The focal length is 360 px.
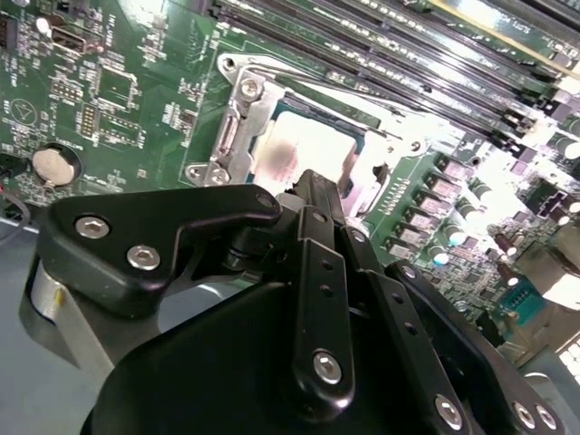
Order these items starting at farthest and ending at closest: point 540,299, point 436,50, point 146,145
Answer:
point 540,299 > point 146,145 > point 436,50

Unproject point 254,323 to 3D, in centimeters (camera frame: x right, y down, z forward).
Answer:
(-0.7, 2.3, 7.7)

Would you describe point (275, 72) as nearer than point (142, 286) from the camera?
No

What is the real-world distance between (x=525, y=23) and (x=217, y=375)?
0.171 m

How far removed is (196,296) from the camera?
21.0cm

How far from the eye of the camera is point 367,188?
170mm

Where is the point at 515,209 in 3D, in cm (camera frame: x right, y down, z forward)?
(12.0, -0.3, 18.9)

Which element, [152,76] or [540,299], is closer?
[152,76]

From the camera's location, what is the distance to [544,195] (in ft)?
0.583

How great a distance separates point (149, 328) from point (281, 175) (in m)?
0.112

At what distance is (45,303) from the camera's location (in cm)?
7.6

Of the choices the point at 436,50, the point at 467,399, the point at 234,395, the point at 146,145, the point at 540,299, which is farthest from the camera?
the point at 540,299

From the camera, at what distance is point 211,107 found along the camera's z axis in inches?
6.55

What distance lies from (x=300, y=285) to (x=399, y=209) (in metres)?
0.123

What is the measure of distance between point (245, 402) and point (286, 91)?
130 mm

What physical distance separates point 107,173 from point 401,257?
0.166 m

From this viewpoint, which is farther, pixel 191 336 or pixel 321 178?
pixel 321 178

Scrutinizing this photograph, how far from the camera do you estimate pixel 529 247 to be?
0.199 meters

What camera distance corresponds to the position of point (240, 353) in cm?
6.9

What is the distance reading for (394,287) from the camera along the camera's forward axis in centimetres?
10.1

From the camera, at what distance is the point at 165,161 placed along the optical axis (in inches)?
7.12

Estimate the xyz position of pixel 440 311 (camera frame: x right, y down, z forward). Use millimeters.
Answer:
(46, 29, 109)

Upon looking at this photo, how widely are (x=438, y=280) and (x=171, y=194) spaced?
0.173 meters
